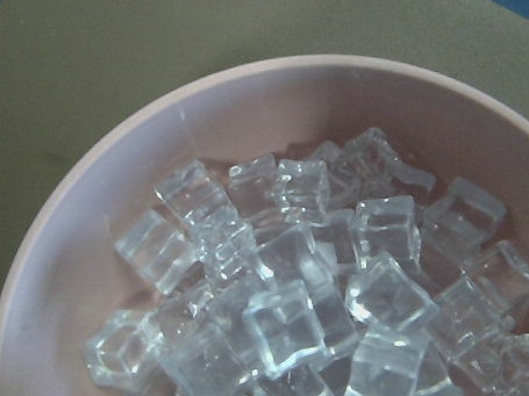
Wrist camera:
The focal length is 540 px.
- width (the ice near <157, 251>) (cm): 2.8
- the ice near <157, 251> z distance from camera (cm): 21.4
